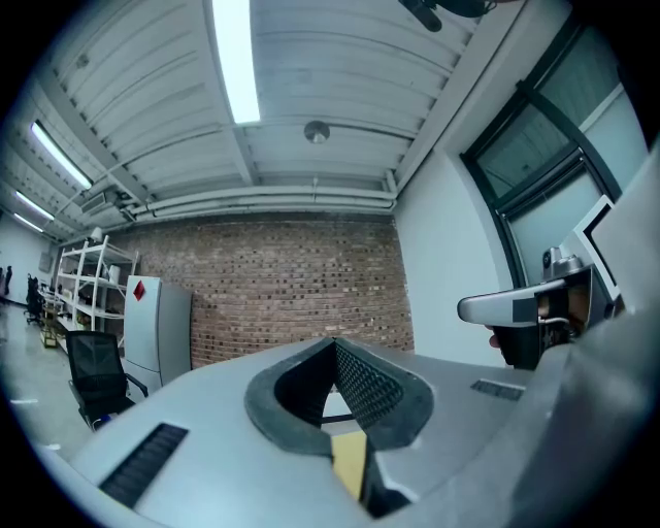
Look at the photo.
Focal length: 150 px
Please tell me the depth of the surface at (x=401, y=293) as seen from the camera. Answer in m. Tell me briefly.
Roughly 1.78 metres.

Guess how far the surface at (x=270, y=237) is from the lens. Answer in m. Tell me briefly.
1.74 metres, roughly.

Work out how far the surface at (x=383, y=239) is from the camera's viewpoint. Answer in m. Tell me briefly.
It's 1.96 metres away.

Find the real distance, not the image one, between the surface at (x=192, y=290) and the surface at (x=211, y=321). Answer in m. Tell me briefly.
0.44 metres or so.

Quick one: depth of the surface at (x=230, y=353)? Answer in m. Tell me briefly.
About 1.31 metres from the camera.

